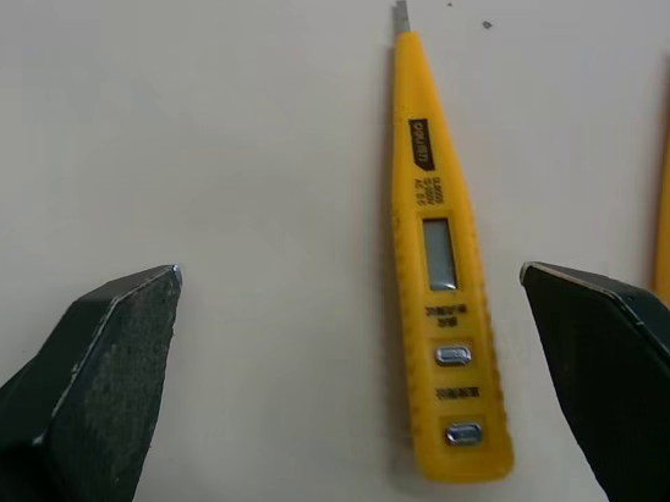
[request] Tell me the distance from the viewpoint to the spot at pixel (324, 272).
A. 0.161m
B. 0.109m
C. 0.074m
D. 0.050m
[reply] B
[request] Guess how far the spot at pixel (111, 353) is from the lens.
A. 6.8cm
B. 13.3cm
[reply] A
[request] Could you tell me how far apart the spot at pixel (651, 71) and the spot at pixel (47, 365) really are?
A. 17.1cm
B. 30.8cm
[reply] A
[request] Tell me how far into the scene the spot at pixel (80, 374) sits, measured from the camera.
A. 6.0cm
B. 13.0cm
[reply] A
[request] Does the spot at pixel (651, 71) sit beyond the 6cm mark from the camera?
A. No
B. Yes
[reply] B
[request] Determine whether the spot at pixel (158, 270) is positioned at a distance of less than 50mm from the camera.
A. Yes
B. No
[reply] B
